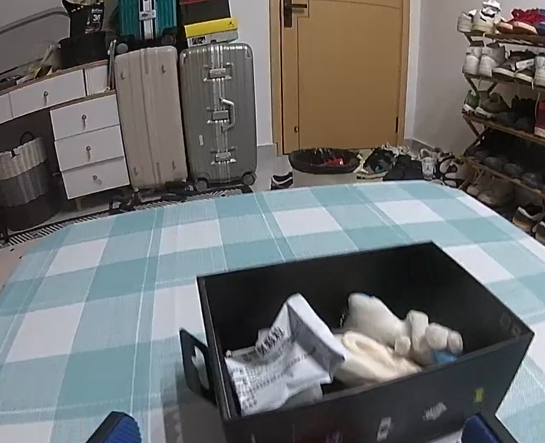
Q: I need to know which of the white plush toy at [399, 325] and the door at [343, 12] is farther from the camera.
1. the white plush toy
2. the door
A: 2.
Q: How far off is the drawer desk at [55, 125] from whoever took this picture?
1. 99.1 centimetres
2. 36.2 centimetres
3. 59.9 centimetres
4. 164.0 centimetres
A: 4.
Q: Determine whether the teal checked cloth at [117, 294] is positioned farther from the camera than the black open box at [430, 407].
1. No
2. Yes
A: 2.
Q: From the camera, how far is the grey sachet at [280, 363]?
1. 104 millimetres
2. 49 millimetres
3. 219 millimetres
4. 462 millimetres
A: 3.
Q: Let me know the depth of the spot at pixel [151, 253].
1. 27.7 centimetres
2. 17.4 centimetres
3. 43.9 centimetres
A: 3.
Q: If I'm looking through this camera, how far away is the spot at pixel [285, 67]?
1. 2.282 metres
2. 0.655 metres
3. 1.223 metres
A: 1.
